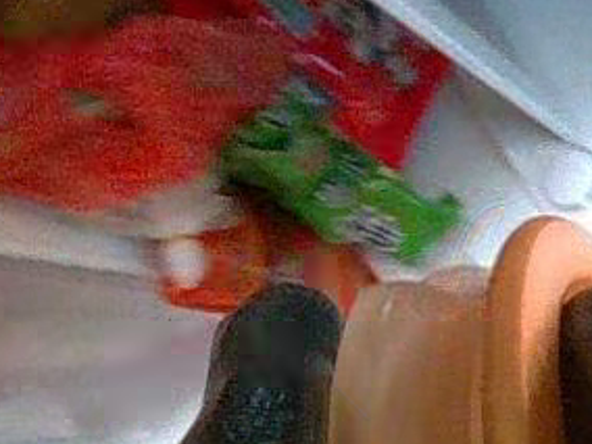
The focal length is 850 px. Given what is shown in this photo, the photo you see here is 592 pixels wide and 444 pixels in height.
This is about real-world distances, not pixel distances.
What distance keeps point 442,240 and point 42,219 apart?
0.29 meters

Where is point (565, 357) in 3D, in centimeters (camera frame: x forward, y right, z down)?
(8.1, 2.7, 1.3)

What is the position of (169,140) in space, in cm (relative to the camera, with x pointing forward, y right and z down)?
(47.7, -6.7, -4.3)

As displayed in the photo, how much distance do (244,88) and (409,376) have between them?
0.43 meters

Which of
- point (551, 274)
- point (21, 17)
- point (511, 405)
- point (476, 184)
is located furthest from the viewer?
point (476, 184)

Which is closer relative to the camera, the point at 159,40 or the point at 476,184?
the point at 159,40

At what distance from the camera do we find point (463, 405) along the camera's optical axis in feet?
0.25

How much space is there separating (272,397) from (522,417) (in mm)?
22

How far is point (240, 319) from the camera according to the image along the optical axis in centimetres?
9.4

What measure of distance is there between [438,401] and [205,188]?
0.46m

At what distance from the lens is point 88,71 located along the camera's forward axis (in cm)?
43.6

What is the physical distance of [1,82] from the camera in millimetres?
425

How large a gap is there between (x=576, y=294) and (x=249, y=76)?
1.402ft

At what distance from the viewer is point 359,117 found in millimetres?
572

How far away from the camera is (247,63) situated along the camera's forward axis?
49.8 centimetres

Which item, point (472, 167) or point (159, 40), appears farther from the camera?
point (472, 167)

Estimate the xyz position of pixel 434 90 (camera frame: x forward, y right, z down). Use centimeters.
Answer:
(62.2, 10.1, -9.4)

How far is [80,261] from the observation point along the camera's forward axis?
21.23 inches

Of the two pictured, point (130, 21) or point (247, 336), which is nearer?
point (247, 336)

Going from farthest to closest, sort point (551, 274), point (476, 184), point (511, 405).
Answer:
point (476, 184) → point (551, 274) → point (511, 405)

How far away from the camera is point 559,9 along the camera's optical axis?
0.60m

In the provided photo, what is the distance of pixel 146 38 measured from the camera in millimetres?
447

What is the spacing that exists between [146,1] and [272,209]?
0.601 ft
